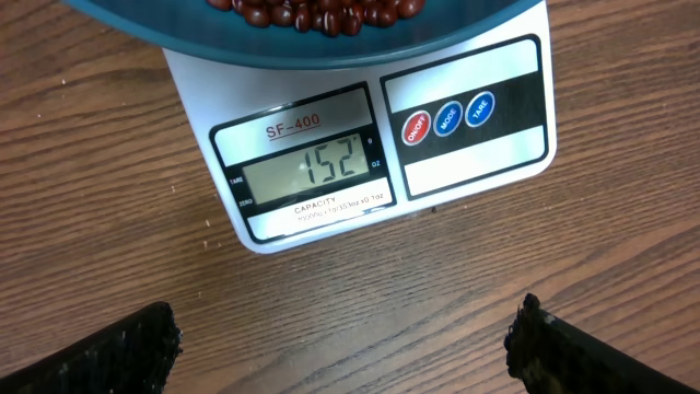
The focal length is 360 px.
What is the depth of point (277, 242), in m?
0.17
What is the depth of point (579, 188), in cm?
18.4
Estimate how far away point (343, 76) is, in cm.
14.4
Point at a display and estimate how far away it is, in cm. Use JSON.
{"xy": [322, 164], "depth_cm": 15.5}
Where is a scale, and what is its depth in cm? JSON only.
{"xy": [341, 148], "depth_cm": 15.4}
